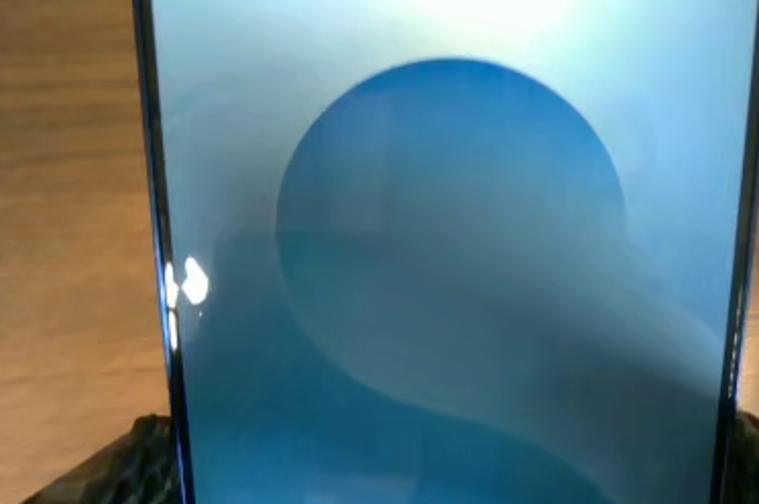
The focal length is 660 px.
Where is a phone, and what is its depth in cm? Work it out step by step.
Position in the image: (452, 31)
Edges: (153, 217), (753, 217)
Apparent size = 753 - 153 = 600 px
Actual size ≈ 7.4 cm
Distance from the camera = focal length × actual size / apparent size = 660 × 7.4 / 600 = 8.1 cm
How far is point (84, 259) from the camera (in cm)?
19.5
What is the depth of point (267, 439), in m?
0.08
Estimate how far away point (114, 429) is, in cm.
20.2
